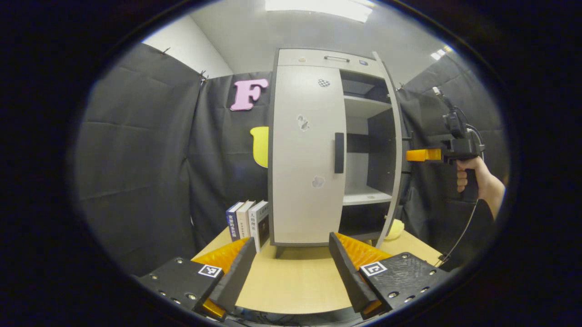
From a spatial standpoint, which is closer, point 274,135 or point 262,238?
point 274,135

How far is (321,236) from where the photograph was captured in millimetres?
533

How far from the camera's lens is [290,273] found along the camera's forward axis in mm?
461

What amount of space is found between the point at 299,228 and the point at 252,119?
0.882m

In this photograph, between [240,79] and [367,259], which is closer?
[367,259]

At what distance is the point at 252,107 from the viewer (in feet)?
3.308

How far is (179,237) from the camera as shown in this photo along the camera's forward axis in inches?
27.08

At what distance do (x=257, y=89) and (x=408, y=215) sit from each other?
5.435ft

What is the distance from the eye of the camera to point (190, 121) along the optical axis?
927 mm

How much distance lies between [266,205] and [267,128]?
0.582 metres

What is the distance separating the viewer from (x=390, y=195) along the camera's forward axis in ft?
1.732

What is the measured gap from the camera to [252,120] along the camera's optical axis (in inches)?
39.53

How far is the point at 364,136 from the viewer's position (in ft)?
2.501

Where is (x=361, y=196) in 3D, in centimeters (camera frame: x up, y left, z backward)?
(-15.9, -31.7, -57.4)

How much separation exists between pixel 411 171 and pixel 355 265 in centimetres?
105.6

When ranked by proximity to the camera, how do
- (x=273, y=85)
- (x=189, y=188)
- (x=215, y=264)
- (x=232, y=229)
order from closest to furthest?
(x=215, y=264)
(x=273, y=85)
(x=232, y=229)
(x=189, y=188)

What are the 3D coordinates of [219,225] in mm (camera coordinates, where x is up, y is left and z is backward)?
(-567, 582, -1008)

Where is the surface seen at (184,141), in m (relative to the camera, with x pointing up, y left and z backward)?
(0.203, 0.808, -0.884)

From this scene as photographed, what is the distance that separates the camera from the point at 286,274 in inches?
17.66

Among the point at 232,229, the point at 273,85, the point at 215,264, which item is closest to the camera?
the point at 215,264

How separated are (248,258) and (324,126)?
493mm

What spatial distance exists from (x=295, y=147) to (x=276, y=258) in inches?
23.62
